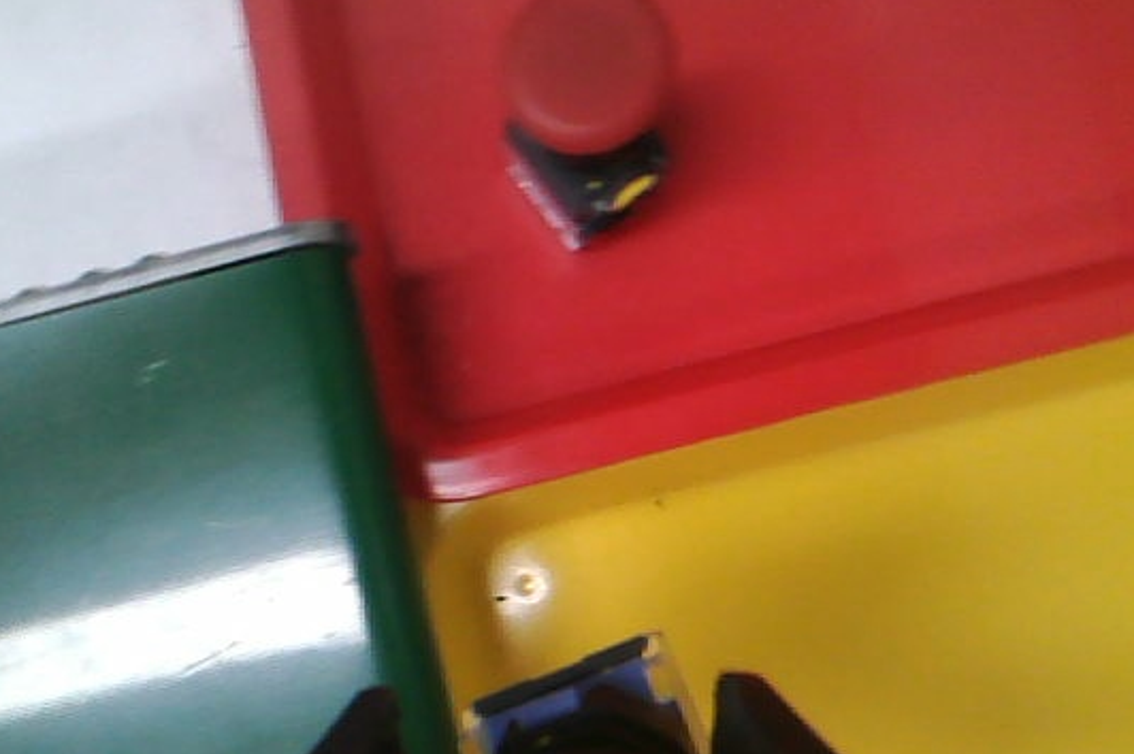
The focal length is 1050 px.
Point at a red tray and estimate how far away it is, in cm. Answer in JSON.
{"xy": [936, 184], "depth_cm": 30.1}
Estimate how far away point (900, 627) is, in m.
0.29
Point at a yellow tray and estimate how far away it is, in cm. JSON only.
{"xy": [979, 571], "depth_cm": 29.4}
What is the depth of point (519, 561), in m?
0.29
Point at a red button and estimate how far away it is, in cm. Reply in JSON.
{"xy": [587, 60], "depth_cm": 22.8}
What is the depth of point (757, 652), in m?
0.29
